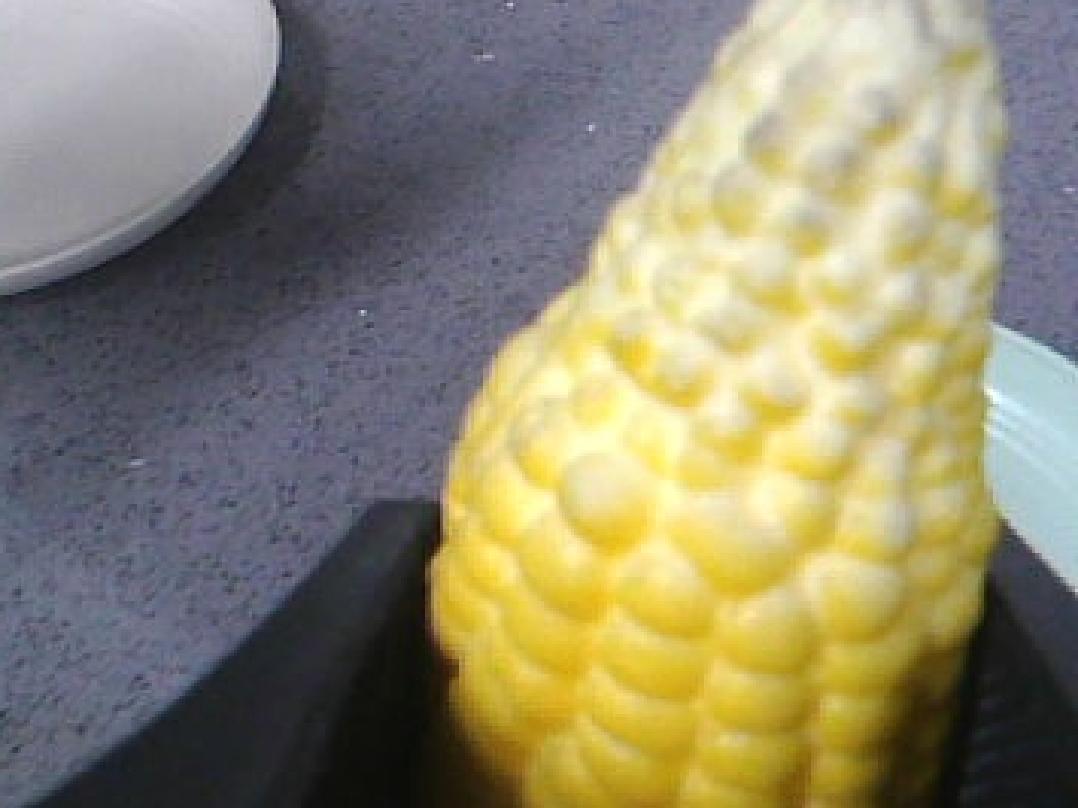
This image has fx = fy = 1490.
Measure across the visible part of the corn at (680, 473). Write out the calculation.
Real span ≈ 3.7 cm
Edges: (456, 446), (990, 511)
Span in the image = √((990 − 456)² + (511 − 446)²) = 538 px
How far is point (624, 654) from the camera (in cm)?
9.3
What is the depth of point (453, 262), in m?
0.509
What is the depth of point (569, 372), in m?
0.098
